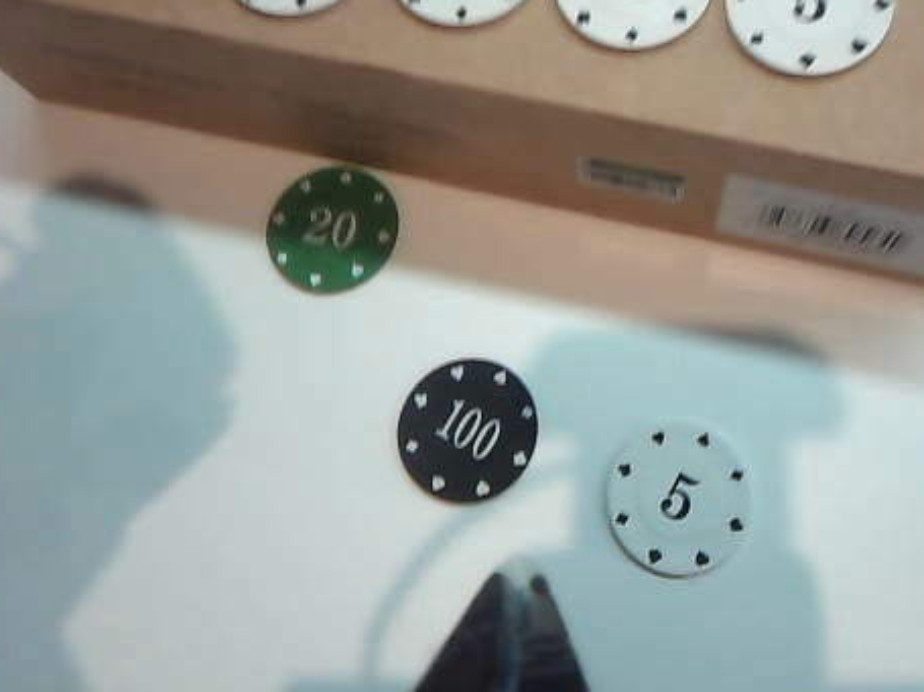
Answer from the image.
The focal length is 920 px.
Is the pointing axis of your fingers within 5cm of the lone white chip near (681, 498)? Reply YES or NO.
NO.
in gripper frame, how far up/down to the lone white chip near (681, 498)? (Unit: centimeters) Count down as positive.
11.0
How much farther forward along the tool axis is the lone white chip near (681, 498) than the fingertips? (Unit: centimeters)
10.9
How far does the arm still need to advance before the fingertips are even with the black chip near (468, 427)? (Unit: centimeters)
12.3
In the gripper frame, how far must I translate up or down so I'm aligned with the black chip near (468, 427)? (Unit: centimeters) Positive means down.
10.0
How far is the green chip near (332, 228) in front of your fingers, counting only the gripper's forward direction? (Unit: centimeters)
16.8
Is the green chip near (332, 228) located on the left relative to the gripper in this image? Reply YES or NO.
YES.
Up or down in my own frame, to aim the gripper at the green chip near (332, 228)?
down
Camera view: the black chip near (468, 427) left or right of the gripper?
left
